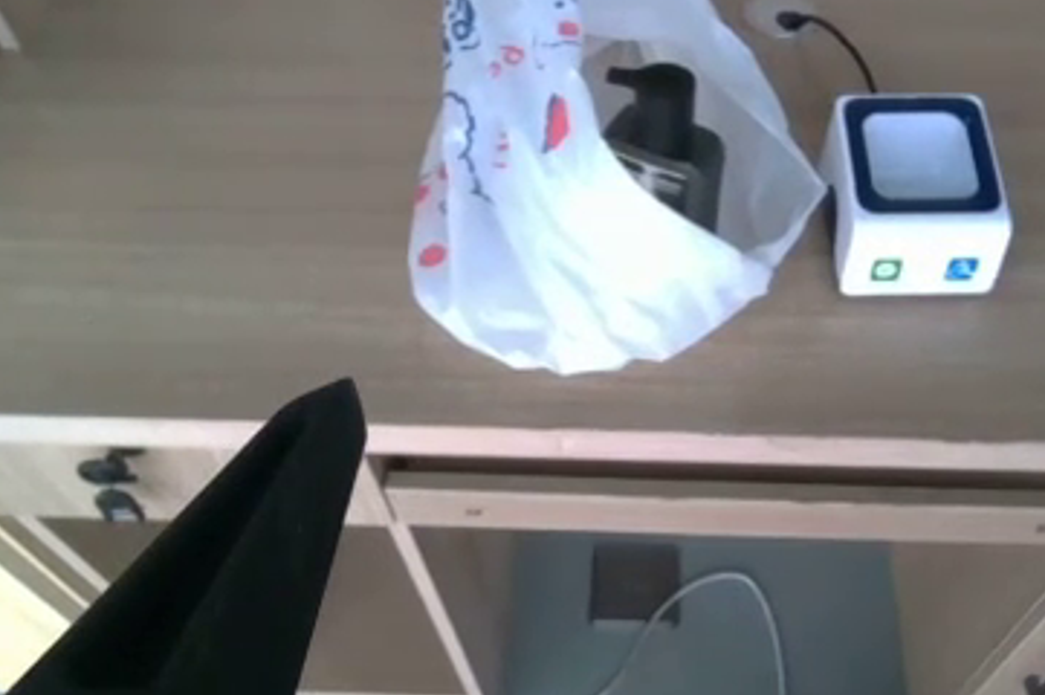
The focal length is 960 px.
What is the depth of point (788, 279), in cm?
57.8
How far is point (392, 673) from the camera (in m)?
1.058
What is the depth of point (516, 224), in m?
0.496
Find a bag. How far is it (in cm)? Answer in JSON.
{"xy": [571, 279], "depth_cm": 48.3}
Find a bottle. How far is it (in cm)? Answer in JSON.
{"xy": [670, 149], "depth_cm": 48.8}
